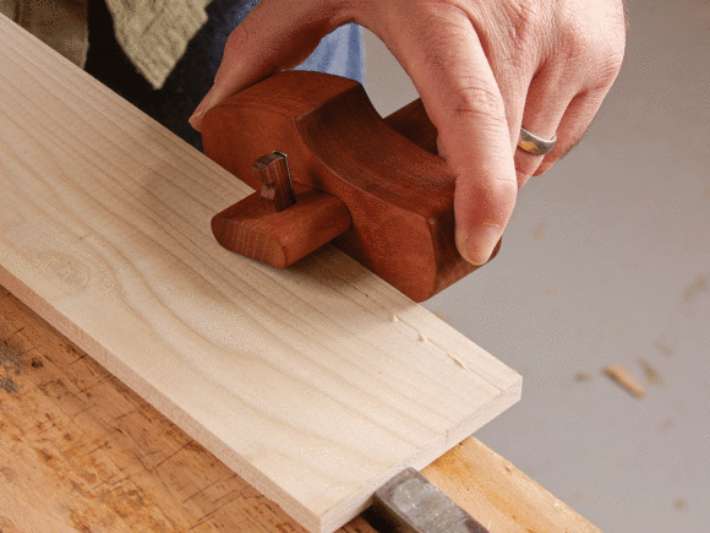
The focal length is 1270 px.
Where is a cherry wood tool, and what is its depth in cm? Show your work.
Location: (337, 181)
Opposite edges: (207, 113), (496, 253)
Apparent size = sqrt((496 - 207)**2 + (253 - 113)**2) = 321 px
Actual size ~ 12.5 cm
Depth = focal length * actual size / apparent size = 1270 * 12.5 / 321 = 49.5 cm
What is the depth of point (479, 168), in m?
0.478
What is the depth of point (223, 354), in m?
0.461
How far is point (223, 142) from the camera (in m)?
0.534
